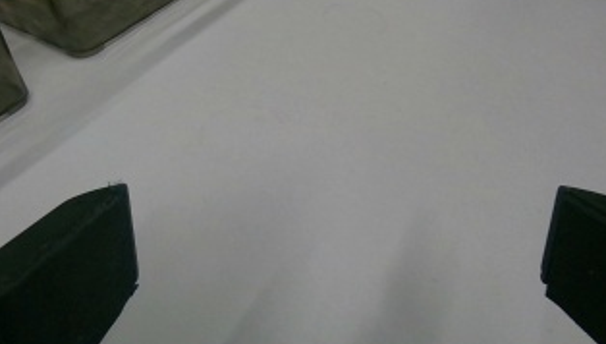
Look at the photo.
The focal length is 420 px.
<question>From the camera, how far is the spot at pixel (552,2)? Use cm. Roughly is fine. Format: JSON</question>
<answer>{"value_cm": 30}</answer>
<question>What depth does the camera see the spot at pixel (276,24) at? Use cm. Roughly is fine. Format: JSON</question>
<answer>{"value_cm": 25}</answer>
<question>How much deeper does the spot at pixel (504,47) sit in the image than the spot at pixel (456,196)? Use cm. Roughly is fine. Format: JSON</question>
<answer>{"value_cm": 8}</answer>
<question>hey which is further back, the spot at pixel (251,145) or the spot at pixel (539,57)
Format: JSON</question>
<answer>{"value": "spot at pixel (539,57)"}</answer>
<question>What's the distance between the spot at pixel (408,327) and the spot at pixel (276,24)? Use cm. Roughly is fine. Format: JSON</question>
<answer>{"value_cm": 19}</answer>
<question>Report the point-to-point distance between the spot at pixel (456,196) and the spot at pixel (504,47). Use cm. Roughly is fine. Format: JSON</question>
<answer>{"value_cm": 13}</answer>
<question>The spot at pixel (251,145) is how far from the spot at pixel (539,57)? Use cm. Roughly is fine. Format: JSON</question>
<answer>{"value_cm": 19}</answer>
